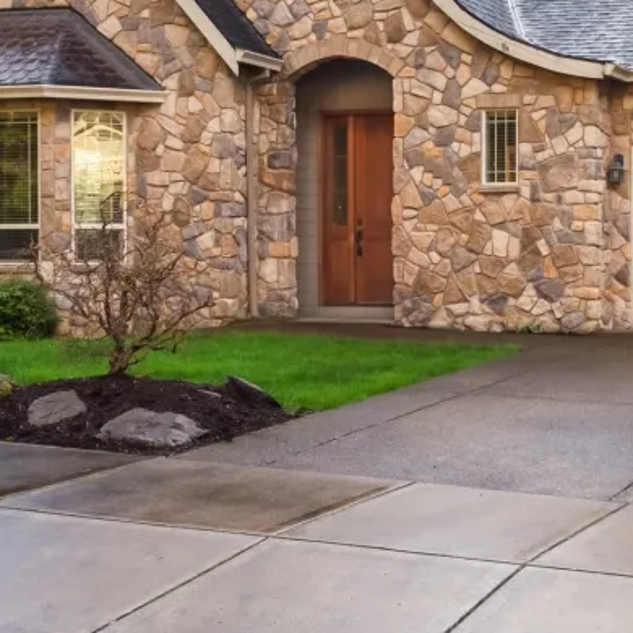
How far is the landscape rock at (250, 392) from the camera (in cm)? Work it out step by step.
Opposite edges: (225, 381), (282, 408)
Actual span ≈ 43.9 cm
Apparent span = √((282 − 225)² + (408 − 381)²) = 63 px
Focal length ≈ 1540 px
Distance from the camera = focal length × actual span ÷ apparent span = 1540 × 43.9 ÷ 63 = 1073.1 cm
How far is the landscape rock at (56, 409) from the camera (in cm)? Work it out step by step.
Opposite edges: (27, 422), (84, 402)
Actual span ≈ 39.5 cm
Apparent span = √((84 − 27)² + (422 − 402)²) = 60 px
Distance from the camera = focal length × actual span ÷ apparent span = 1540 × 39.5 ÷ 60 = 1013.8 cm
